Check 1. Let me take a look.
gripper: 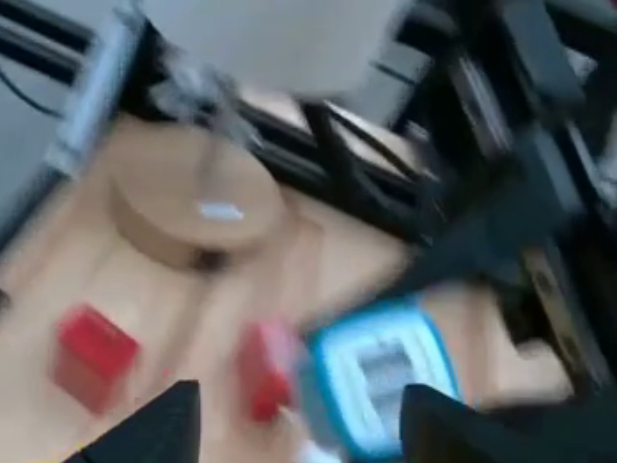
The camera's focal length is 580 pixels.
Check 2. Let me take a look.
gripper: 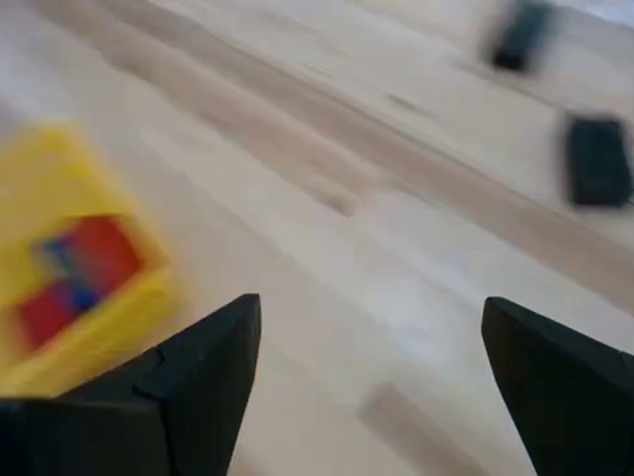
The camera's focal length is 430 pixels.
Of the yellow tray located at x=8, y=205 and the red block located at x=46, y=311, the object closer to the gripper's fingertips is the red block.
